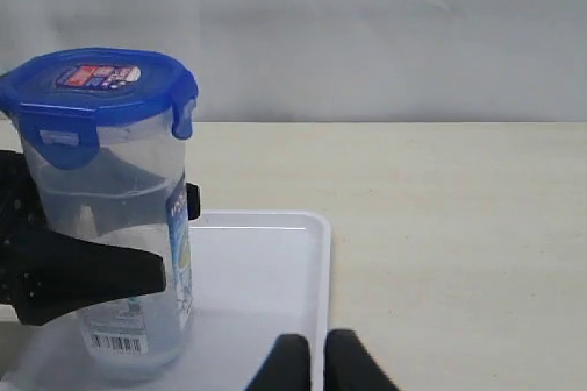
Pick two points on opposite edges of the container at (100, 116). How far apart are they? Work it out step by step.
Actual span ≈ 18.2 cm
Edge pixels: (80, 48), (185, 338)
Span in the image = √((185 − 80)² + (338 − 48)²) = 308 px
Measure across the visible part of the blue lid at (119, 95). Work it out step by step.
Actual span ≈ 8.1 cm
Edge pixels: (17, 122), (191, 76)
Span in the image = √((191 − 17)² + (122 − 76)²) = 180 px
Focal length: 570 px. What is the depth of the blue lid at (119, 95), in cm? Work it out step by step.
Depth = focal length × actual span / span in the image = 570 × 8.1 / 180 = 25.6 cm
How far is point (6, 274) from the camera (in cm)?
26.5
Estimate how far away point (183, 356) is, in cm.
38.6
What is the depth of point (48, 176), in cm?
26.8
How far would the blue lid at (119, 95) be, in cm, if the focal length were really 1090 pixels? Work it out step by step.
Depth = focal length × actual span / span in the image = 1090 × 8.1 / 180 = 49.0 cm
